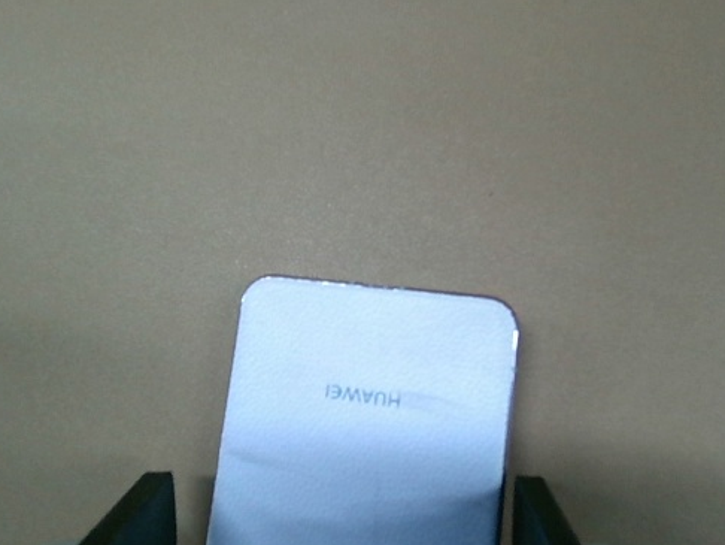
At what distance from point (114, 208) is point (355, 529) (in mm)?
122

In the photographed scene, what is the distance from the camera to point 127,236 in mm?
184

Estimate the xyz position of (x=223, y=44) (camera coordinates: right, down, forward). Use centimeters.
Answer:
(-4.5, -7.5, 19.1)

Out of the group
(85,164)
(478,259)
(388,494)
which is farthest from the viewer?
(85,164)

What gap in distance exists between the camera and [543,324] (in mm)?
162

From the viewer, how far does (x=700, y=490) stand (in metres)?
0.15

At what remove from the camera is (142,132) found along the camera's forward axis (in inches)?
7.46

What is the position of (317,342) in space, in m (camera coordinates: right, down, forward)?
(-0.012, 0.018, 0.153)

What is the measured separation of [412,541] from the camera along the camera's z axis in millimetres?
140

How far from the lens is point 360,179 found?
0.18 metres

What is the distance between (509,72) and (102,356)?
0.498ft

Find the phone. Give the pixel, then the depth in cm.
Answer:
(363, 450), 14.6 cm

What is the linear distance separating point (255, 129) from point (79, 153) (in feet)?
0.19

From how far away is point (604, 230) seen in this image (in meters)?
0.16

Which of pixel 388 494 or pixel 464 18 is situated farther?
pixel 464 18

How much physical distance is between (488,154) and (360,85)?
0.151 feet

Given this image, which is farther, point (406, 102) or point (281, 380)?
point (406, 102)

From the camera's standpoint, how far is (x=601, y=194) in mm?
167
